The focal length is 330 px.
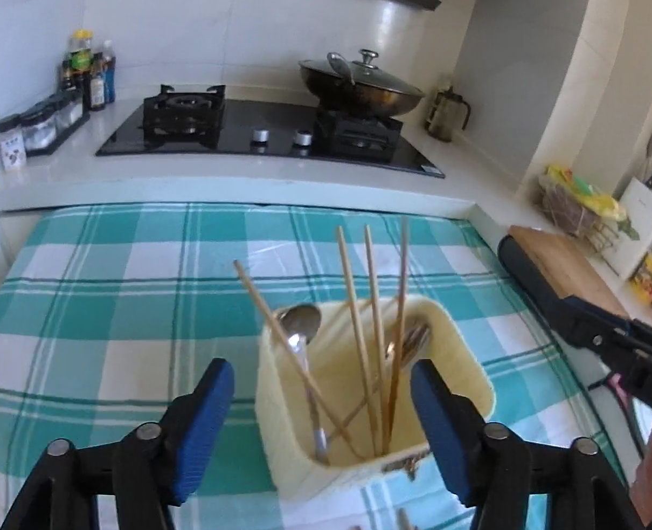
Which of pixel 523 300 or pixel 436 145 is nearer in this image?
pixel 523 300

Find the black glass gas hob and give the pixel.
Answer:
[269,130]

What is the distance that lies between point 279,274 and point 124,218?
0.272 m

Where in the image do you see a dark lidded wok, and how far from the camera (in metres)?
(360, 84), 0.613 metres

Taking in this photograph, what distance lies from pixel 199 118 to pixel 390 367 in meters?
0.654

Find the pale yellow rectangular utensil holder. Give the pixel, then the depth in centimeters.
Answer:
(371, 403), 26.1 centimeters

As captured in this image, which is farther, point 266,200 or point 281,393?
point 266,200

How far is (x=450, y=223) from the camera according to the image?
0.660 meters

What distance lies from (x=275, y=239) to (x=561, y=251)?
56.1 cm

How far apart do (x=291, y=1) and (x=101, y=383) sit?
40.63 inches

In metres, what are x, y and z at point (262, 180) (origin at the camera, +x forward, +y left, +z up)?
(0.532, 0.105, 0.140)

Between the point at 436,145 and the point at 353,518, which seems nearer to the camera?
the point at 353,518

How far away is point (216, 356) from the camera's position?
0.333 meters

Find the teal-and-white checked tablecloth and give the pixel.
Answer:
(106,300)

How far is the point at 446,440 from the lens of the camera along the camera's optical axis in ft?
0.266

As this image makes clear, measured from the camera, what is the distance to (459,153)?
3.086ft

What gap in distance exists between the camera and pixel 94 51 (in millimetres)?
618

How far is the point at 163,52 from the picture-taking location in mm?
758

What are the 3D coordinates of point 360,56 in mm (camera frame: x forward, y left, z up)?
(921, -114, 672)

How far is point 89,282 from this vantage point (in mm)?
357

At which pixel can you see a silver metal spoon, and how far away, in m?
(300,324), 0.244 m

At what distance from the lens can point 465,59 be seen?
3.020ft
